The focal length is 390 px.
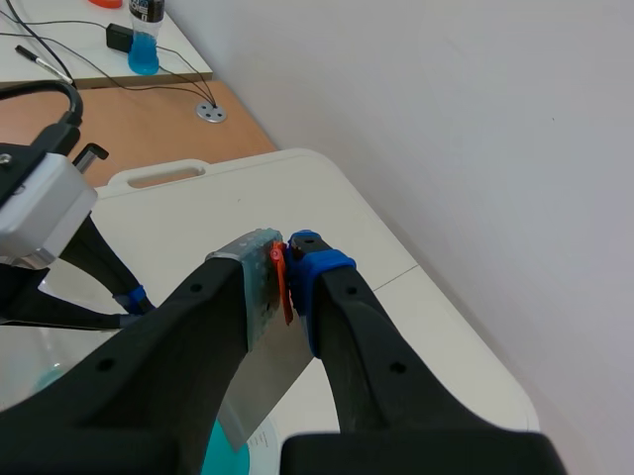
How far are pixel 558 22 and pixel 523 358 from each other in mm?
522

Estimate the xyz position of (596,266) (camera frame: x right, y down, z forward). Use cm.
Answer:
(38.7, 4.5, 54.0)

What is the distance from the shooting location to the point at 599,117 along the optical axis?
0.48m

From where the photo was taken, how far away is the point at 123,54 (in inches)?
35.95

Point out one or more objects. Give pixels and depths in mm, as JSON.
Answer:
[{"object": "small bottle", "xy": [145, 34], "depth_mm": 859}]

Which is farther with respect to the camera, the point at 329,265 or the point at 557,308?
the point at 557,308

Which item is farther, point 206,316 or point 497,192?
point 497,192

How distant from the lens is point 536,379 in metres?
0.67

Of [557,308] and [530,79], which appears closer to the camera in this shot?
[530,79]

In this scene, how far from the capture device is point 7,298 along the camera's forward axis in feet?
0.66

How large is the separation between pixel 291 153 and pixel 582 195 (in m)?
0.43

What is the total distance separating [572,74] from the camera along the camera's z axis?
490 millimetres

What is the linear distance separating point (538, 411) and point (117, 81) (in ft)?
3.58

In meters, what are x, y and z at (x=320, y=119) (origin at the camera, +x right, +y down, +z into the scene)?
(-0.005, -0.247, 0.824)

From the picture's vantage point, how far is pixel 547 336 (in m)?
0.62

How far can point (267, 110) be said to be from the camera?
0.94 meters

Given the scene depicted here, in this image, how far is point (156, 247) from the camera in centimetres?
44.1

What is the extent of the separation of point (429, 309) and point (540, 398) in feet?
1.04
